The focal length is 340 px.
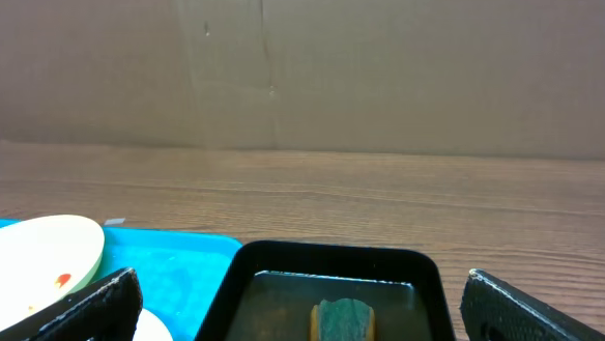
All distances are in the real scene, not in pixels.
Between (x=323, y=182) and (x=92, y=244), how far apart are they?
0.314 m

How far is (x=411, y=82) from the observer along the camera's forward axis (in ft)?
1.797

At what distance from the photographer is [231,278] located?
30.7cm

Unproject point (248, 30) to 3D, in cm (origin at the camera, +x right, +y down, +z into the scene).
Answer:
(-9.0, -23.4, 55.4)

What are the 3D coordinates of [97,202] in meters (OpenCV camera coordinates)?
(-0.310, 0.049, 0.505)

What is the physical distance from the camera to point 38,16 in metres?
0.617

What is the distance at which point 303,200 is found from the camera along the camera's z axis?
0.484 m

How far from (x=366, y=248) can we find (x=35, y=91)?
78.3 cm

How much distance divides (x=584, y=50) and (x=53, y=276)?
744 mm

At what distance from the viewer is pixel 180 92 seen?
2.081 ft

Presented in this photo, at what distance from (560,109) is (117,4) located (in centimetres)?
75.7

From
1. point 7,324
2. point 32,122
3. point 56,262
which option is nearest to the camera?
point 7,324

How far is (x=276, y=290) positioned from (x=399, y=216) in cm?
19.6

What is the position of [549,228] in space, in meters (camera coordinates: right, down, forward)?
(0.295, 0.069, 0.401)

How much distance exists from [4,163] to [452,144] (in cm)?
86.0

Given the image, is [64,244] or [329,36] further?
[329,36]

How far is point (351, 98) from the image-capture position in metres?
0.580

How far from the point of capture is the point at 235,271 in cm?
31.5

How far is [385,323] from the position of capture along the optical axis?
0.288 metres

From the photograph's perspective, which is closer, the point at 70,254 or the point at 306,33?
the point at 70,254

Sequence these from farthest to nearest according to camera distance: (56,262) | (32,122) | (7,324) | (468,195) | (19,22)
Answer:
(32,122) → (19,22) → (468,195) → (56,262) → (7,324)

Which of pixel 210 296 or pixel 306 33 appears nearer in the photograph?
pixel 210 296

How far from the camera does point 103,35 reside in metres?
0.608
